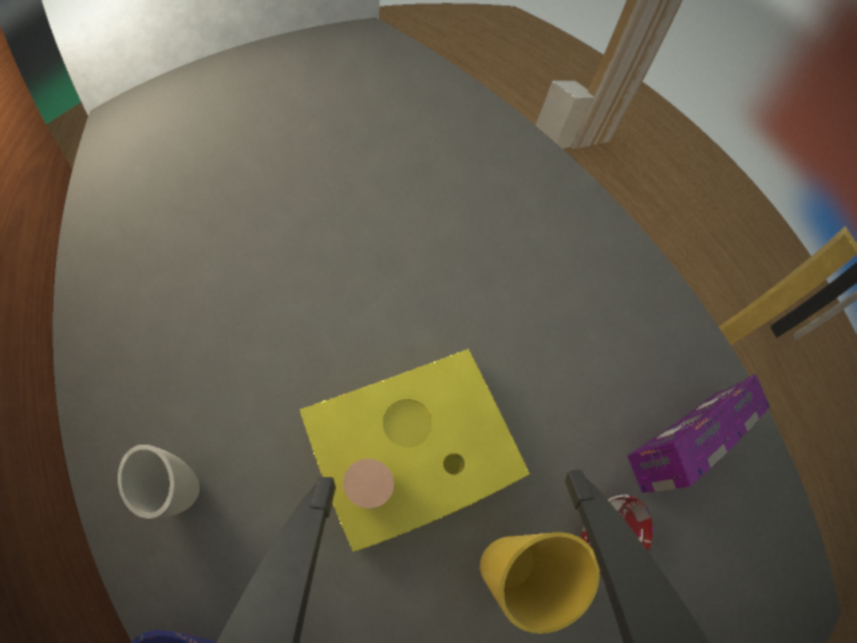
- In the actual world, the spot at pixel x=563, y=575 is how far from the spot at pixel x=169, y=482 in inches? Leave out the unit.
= 14
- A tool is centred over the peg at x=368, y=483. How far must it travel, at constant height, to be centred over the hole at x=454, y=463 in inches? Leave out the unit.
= 3
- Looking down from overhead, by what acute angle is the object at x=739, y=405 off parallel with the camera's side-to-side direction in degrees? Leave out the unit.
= 20
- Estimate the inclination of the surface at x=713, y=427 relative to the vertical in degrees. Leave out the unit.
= 90
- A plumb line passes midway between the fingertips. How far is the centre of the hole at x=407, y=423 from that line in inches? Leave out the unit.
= 2
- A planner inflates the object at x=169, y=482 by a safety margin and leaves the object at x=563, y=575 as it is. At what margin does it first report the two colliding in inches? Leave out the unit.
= 10
